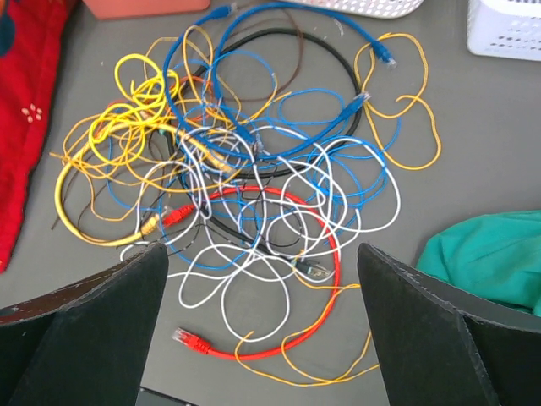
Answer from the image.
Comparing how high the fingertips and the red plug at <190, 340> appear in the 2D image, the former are higher.
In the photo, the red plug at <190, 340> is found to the left of the gripper.
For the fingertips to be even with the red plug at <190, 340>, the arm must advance 3.5 centimetres.
